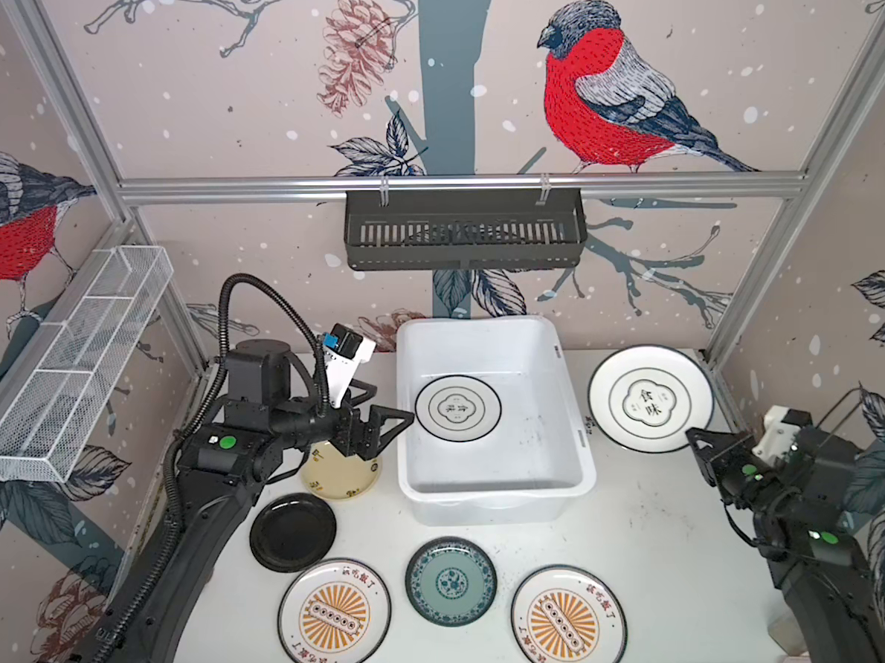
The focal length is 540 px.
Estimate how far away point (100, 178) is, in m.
0.911
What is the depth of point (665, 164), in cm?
93.9
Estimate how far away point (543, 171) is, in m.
0.936
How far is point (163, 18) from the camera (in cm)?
77.9
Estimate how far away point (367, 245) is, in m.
0.946
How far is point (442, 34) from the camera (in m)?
0.804
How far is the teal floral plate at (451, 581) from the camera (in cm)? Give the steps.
Real size ≈ 15.2 cm
Opposite edges: (405, 581), (497, 581)
Size in the image = 497 - 405 = 92 px
Distance = focal length · real size / size in the image = 540 · 15.2 / 92 = 89.2 cm
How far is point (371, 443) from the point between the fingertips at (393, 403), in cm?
10.0
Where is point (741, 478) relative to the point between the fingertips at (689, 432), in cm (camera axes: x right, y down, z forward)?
0.9, 5.0, -11.7
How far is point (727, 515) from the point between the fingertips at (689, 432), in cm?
14.6
